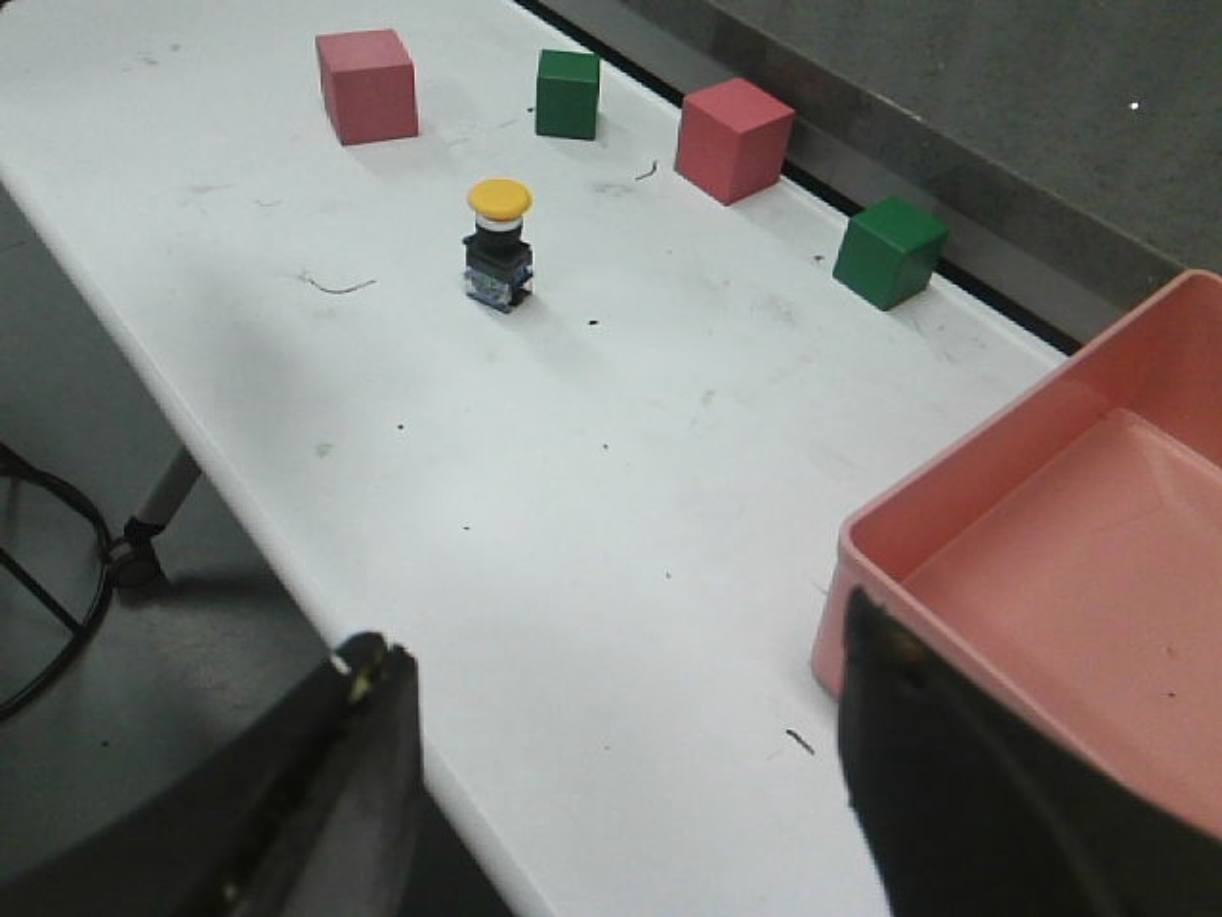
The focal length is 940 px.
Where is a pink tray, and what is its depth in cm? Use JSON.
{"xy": [1051, 553], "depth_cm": 50.4}
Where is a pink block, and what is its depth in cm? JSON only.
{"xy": [367, 67], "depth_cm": 68.4}
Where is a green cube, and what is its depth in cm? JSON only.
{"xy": [892, 243], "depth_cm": 60.9}
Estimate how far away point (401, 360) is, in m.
0.568
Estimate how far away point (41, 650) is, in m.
1.209
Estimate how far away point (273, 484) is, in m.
0.497
